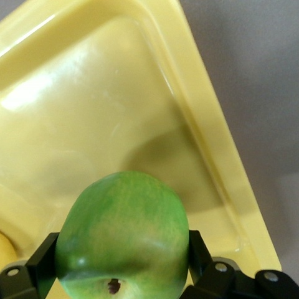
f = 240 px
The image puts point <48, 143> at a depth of 19 cm.
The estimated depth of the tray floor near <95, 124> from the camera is 18 cm.
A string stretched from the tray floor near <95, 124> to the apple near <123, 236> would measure 9 cm.
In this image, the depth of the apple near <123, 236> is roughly 11 cm.
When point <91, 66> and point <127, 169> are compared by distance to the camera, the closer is point <91, 66>.
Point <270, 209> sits 20 cm from the camera.
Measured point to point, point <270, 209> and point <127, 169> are 12 cm apart.
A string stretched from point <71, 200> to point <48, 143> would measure 6 cm.
